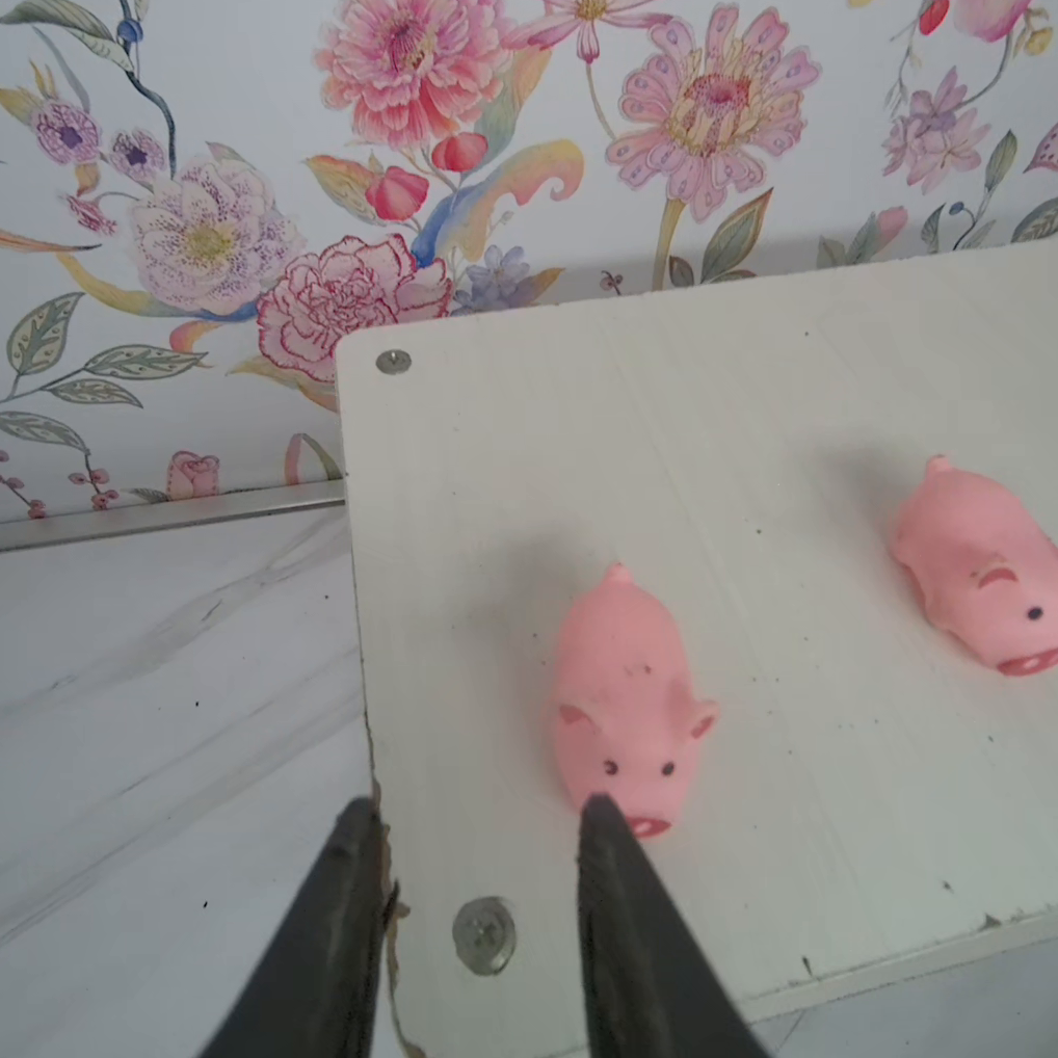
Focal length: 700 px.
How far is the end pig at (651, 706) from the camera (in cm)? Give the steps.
Real span: about 3.3 cm
Opposite edges: (553, 669), (709, 729)
Span in pixels = sqrt((709 - 553)^2 + (729 - 669)^2) = 167 px
Distance from the camera = focal length * real span / span in pixels = 700 * 3.3 / 167 = 13.8 cm
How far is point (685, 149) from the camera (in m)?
0.522
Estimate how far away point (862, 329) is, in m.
0.257
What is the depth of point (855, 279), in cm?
27.7
